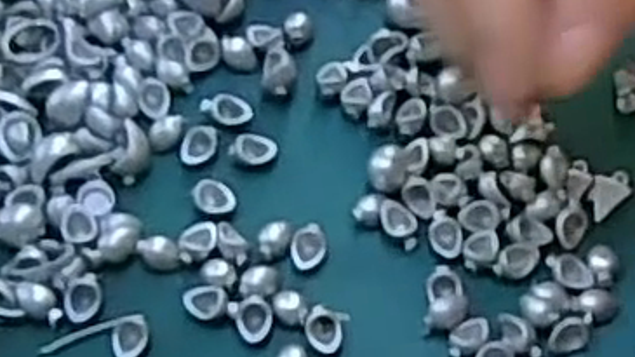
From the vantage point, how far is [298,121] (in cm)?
28.3

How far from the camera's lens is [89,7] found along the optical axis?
294 mm

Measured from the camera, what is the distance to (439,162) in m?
0.271

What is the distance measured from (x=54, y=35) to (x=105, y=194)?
0.152 ft

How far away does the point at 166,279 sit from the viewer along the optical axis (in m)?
0.264

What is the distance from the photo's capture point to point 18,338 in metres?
0.258

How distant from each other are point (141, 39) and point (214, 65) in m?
0.019

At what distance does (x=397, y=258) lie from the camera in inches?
10.32

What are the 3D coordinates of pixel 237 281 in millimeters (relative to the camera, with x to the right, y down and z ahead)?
(-17, 23, 258)

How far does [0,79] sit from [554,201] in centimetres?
13.4

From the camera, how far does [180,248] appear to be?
0.867ft

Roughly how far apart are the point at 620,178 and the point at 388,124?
0.056 meters

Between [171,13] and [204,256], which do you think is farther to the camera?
[171,13]

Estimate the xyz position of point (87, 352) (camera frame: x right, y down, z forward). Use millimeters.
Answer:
(-49, 38, 256)

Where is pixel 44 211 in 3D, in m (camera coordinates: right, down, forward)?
(-0.061, 0.008, 0.269)

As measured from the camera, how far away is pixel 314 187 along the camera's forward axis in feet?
0.894

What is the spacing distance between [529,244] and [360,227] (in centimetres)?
3.9

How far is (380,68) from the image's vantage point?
11.21 inches
